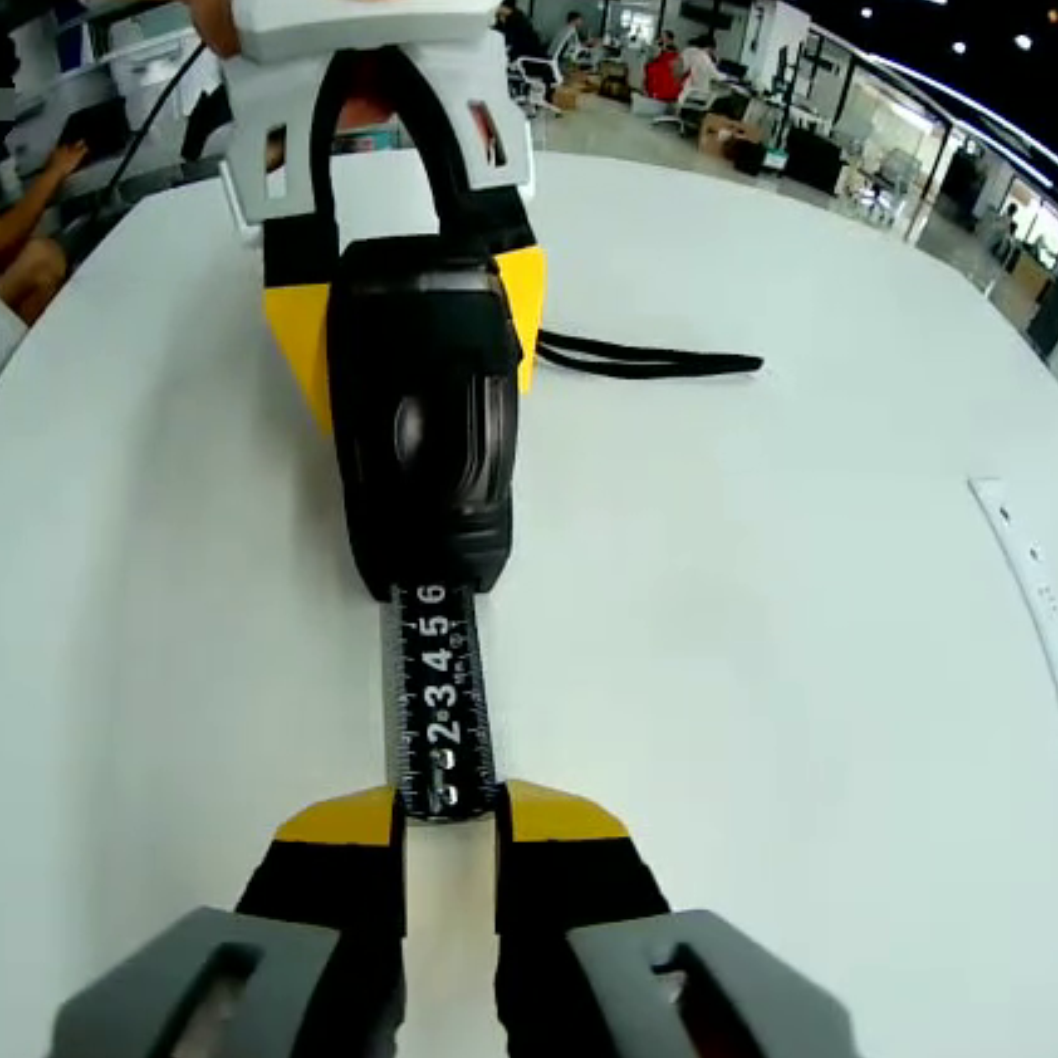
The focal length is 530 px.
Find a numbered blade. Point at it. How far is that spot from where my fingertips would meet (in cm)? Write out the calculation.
Where the fingertips would meet: at (469, 783), depth ≈ 12.5 cm
Numbered blade: at (443, 772), depth ≈ 11.6 cm
Ahead = object depth − fingertip depth = 11.6 − 12.5 = -0.9 cm
Right of the fingertips ≈ -0.6 cm
Down from the fingertips ≈ -0.7 cm
Straight-line distance = √(ahead² + right² + down²) = √((-0.9)² + (-0.6)² + (-0.7)²) = 1.3 cm
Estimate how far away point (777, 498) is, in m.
0.18
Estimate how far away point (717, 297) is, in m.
0.27
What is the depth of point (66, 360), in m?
0.23
